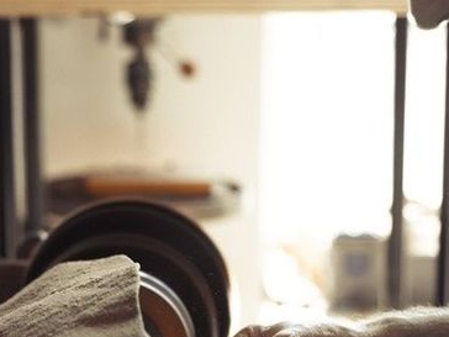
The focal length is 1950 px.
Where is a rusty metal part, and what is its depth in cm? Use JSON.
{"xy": [156, 258], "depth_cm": 172.1}
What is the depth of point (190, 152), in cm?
360.2
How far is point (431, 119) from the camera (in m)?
4.028
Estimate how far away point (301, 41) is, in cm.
388.8
